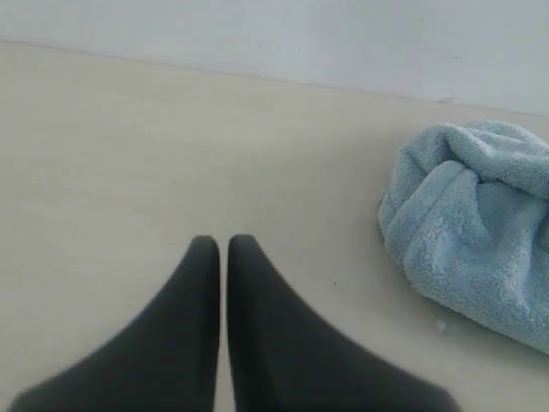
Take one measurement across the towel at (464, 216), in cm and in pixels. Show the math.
Actual size ≈ 13.9 cm
Edge pixels: (464, 125), (464, 315)
Size in pixels = 315 − 125 = 190 px
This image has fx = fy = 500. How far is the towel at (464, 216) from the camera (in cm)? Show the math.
Depth = focal length × actual size / size in pixels = 500 × 13.9 / 190 = 36.6 cm
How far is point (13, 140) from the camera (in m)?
0.476
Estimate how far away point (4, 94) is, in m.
0.547
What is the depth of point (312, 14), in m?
0.635
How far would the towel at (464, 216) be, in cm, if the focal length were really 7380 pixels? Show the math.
Depth = focal length × actual size / size in pixels = 7380 × 13.9 / 190 = 539.9 cm
